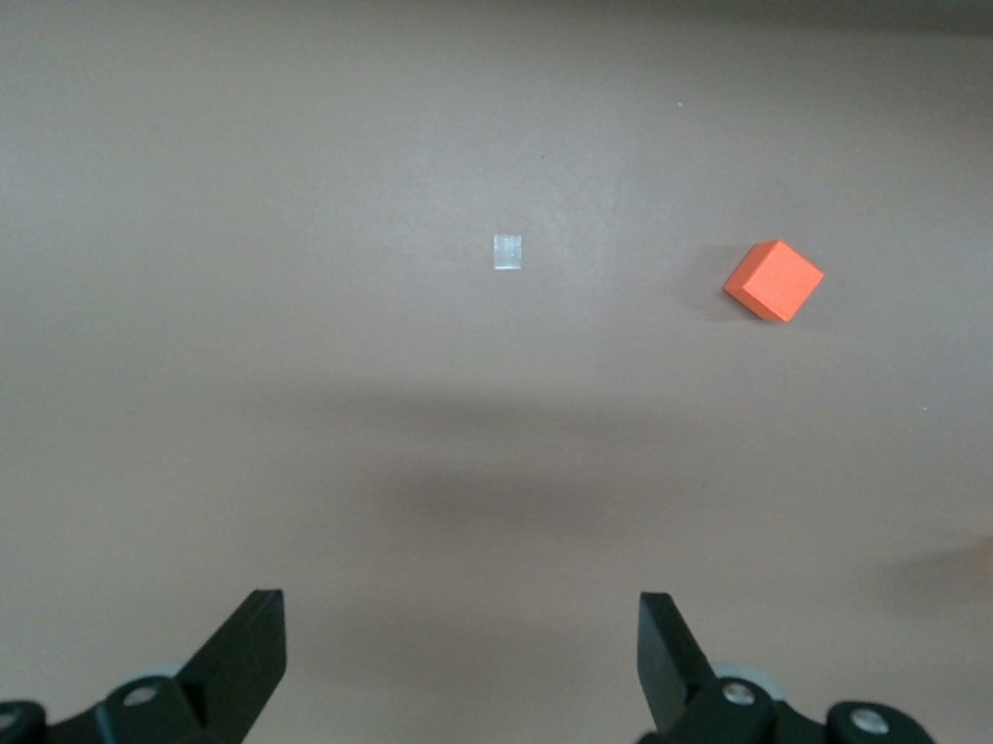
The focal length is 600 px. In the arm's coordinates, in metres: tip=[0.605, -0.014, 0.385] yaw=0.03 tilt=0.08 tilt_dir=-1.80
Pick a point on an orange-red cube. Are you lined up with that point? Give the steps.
Orange-red cube: at (773, 279)
Where the gripper would land: (498, 377)
Error right in the picture ≈ 0.230 m
Error up in the picture ≈ 0.084 m
Picture right, in the arm's axes = (cos(yaw), sin(yaw)) = (cos(0.03), sin(0.03)) = (1.000, 0.030)
Picture up, in the arm's axes = (-sin(yaw), cos(yaw)) = (-0.030, 1.000)
Move = error right · picture right + error up · picture up = 0.230 · (1.000, 0.030) + 0.084 · (-0.030, 1.000) = (0.227, 0.091) m
New position = tip + move = (0.605, -0.014) + (0.227, 0.091) = (0.832, 0.077) m
Length of the move = √(0.227² + 0.091²) = 0.245 m
Lined up (within 0.02 m)? 0.245 ≥ 0.02, so no
